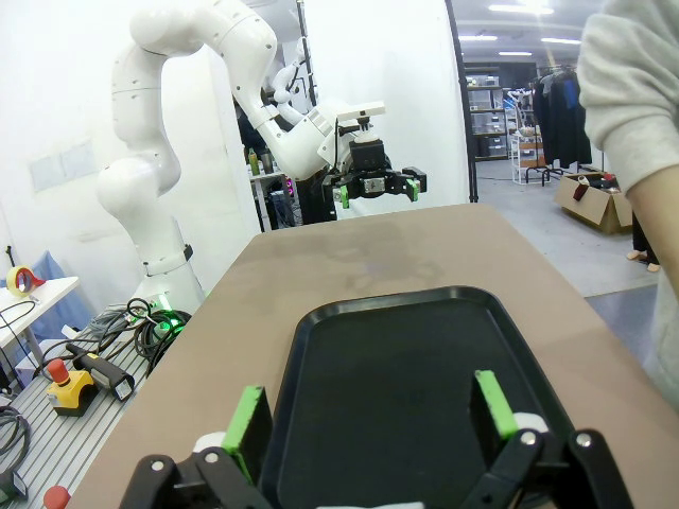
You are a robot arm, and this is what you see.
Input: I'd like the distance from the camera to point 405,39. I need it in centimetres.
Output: 209.6 centimetres
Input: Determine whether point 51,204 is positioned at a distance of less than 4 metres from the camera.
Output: yes
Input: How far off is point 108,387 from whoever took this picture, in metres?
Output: 0.588 metres
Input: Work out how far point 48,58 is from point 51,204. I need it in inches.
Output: 35.9 inches
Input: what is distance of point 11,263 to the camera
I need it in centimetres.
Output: 203.7 centimetres
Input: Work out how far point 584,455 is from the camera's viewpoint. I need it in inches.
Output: 3.1 inches
